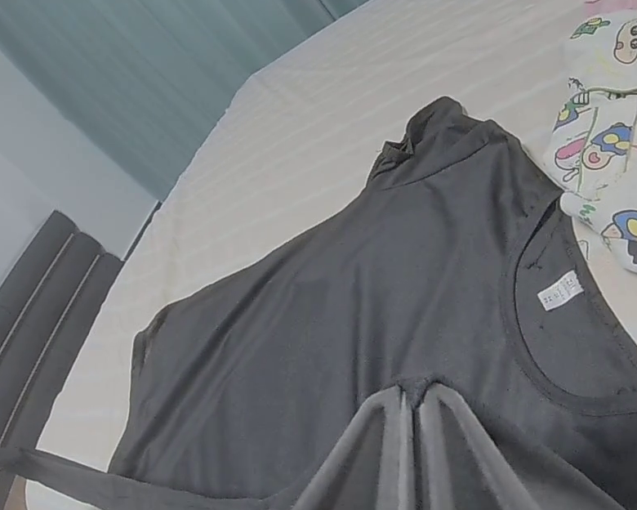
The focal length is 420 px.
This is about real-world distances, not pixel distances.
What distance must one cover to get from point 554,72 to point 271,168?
0.518 m

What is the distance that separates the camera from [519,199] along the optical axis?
333mm

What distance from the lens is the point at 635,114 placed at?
0.260 m

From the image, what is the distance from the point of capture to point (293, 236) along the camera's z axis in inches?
22.29

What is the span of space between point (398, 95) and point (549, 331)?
0.477 m

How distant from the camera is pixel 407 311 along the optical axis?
1.173 feet

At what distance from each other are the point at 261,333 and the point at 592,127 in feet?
1.290

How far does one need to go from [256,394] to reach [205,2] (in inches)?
70.25

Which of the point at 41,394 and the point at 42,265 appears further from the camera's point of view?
the point at 42,265

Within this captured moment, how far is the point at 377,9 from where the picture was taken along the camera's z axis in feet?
3.557

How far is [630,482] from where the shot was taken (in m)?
0.179

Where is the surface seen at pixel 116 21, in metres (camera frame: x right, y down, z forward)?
(-1.028, -1.068, 1.800)

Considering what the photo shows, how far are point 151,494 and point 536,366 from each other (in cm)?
38.1

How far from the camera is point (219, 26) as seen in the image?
5.694 feet

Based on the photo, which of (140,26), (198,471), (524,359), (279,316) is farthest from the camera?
(140,26)

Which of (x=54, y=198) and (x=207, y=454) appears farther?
(x=54, y=198)

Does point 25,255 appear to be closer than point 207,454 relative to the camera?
No

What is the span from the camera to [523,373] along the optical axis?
261 millimetres

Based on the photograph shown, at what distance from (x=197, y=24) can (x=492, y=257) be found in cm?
189.8

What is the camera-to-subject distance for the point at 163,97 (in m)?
2.117

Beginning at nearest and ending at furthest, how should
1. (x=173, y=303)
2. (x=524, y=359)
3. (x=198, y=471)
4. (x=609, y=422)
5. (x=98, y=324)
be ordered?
(x=609, y=422) < (x=524, y=359) < (x=198, y=471) < (x=173, y=303) < (x=98, y=324)

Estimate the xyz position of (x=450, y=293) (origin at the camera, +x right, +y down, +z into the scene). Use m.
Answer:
(0.106, 0.033, 0.337)

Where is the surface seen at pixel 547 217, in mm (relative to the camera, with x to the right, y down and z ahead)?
(186, -26, 312)
